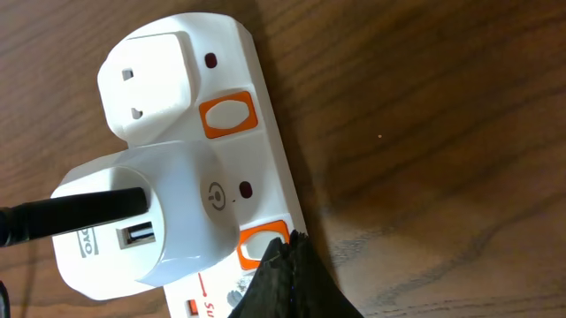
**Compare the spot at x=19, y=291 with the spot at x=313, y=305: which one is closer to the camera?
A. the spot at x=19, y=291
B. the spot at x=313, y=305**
B. the spot at x=313, y=305

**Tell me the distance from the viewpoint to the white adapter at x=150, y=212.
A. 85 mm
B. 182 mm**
A. 85 mm

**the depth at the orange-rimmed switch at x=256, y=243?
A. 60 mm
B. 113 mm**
B. 113 mm

